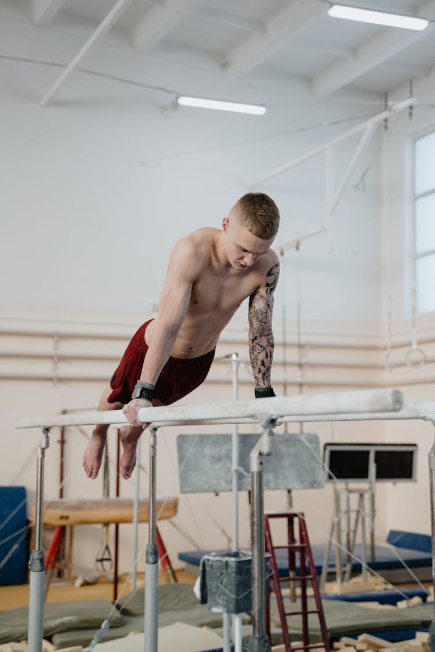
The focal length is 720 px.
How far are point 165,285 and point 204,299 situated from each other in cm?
23

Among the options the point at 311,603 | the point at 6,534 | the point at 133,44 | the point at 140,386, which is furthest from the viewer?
the point at 133,44

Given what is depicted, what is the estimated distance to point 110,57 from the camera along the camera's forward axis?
352 inches

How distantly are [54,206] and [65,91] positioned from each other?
1.42 metres

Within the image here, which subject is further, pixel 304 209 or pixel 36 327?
pixel 304 209

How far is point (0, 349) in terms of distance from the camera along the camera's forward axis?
798 centimetres

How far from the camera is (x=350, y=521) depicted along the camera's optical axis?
26.4 ft

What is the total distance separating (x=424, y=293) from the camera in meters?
9.76

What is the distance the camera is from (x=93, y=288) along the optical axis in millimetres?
8562

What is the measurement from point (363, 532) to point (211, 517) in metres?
2.36

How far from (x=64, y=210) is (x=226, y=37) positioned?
3.05m

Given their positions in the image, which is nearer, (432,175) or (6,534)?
(6,534)

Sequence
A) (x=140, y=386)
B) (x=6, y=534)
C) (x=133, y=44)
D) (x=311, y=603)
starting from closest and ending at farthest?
(x=140, y=386)
(x=311, y=603)
(x=6, y=534)
(x=133, y=44)

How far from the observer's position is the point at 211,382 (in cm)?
894

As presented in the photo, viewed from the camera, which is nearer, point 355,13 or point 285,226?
point 355,13

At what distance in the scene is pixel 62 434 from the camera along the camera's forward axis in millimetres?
8102

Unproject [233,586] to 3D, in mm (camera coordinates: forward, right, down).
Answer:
(3818, 85, 1382)

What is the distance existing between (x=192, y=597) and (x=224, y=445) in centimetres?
146

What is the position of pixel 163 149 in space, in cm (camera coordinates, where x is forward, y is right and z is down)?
(916, -69, -225)

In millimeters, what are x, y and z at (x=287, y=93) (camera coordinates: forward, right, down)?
(10008, 980, -3235)

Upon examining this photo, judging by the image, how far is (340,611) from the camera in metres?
5.71

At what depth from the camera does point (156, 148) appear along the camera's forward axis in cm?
912

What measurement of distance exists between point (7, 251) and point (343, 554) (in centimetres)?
493
